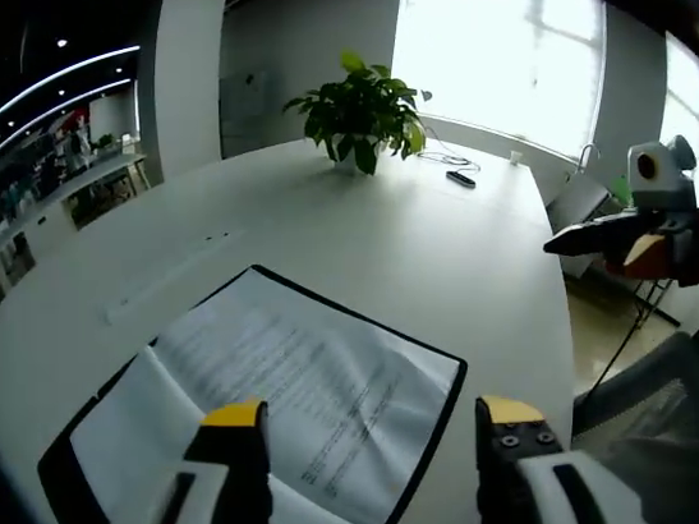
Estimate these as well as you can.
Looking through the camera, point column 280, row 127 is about 269.6 centimeters away.
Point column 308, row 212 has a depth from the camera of 54.5 centimeters.
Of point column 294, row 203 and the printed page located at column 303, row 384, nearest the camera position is the printed page located at column 303, row 384.
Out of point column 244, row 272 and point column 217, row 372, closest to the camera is point column 217, row 372.
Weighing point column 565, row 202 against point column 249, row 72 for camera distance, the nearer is point column 565, row 202.
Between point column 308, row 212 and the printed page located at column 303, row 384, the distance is 38.4 centimeters.
